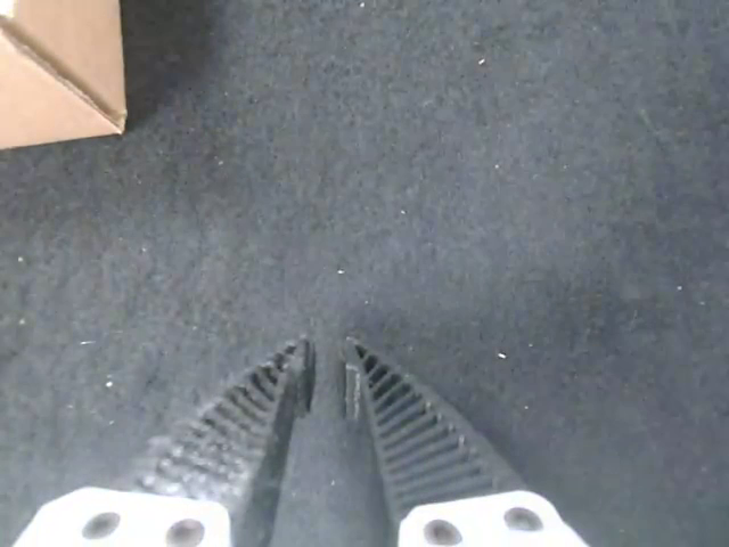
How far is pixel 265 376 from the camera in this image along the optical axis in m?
0.111

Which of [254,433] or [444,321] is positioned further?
[444,321]

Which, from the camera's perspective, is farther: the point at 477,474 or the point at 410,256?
the point at 410,256

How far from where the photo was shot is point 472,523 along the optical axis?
75mm

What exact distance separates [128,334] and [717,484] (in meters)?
0.171

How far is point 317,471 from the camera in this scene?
13.7cm

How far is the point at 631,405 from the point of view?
0.478 ft

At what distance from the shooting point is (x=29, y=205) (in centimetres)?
15.9

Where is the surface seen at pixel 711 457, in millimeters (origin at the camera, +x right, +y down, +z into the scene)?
(97, 52, 142)

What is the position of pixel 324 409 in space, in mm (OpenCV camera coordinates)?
(-9, 38, 139)

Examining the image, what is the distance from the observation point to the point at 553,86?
0.156 metres

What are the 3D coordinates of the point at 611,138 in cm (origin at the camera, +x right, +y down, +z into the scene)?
(7.5, -3.8, 15.3)

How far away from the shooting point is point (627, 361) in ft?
0.483

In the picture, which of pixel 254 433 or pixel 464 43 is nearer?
pixel 254 433

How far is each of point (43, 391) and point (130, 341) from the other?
29 mm

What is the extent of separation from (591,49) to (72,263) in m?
0.169

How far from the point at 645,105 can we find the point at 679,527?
0.119 meters

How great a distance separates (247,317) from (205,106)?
0.067 metres

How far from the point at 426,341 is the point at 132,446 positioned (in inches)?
3.32

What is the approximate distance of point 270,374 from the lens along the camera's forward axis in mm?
112

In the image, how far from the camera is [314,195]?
0.158 meters
